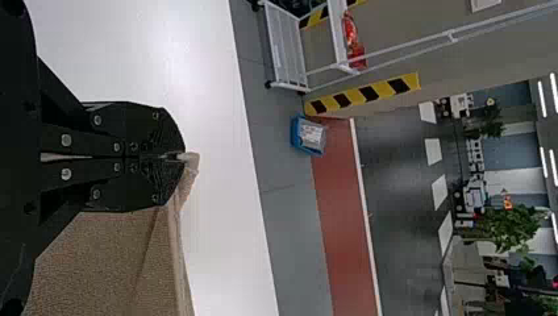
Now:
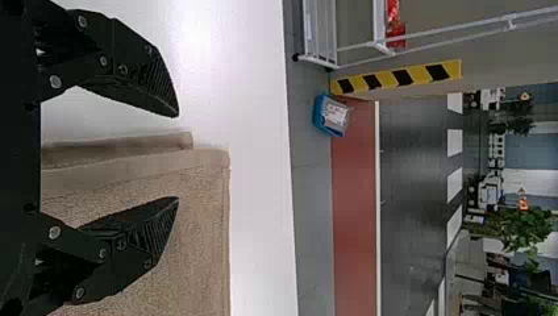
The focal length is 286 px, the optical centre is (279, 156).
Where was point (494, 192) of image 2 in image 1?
[478, 195]
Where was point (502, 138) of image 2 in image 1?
[478, 143]
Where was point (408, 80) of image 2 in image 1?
[374, 96]
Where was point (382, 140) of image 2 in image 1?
[361, 155]
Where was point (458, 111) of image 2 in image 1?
[432, 121]
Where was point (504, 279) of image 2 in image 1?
[505, 282]
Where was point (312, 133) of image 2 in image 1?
[291, 154]
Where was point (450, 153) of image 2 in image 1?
[431, 162]
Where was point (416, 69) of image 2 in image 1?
[379, 84]
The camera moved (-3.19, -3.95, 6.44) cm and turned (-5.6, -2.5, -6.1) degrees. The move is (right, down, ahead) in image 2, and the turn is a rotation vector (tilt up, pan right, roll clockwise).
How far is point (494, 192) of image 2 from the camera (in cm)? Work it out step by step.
In image 1: (478, 195)
Lens distortion: small
Corrected for the turn = (478, 195) rotated by (5.6, 2.5, 6.1) degrees = (491, 190)
Shift in x = 491 - 494 = -3 px, too small to triangulate
Depth ≈ 755.3 cm
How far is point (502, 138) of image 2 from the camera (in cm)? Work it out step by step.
In image 1: (478, 143)
Lens distortion: small
Corrected for the turn = (478, 143) rotated by (5.6, 2.5, 6.1) degrees = (500, 137)
Shift in x = 500 - 502 = -2 px, too small to triangulate
Depth ≈ 1111.8 cm
